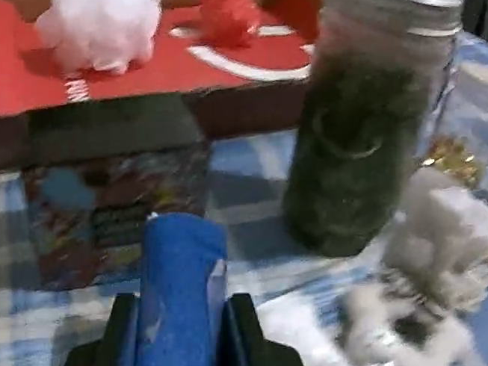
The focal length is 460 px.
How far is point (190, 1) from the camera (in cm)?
48.2
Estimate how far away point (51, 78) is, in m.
0.335
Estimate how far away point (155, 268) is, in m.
0.122
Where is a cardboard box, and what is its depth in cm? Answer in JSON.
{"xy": [111, 163], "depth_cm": 15.5}
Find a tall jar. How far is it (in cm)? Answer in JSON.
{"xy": [389, 25], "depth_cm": 14.3}
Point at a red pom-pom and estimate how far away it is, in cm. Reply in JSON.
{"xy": [232, 16], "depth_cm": 38.3}
